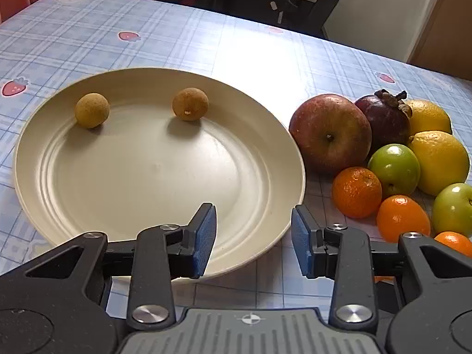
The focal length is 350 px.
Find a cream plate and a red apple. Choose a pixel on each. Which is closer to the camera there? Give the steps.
Cream plate: at (119, 178), depth ~ 21.9 cm
Red apple: at (332, 134), depth ~ 24.9 cm
Compare the depths: 21.9 < 24.9
Closer to the camera: cream plate
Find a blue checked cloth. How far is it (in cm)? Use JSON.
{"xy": [26, 57], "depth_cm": 30.4}
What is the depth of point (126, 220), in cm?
19.6
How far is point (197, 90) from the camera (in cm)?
27.6
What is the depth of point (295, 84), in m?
0.386
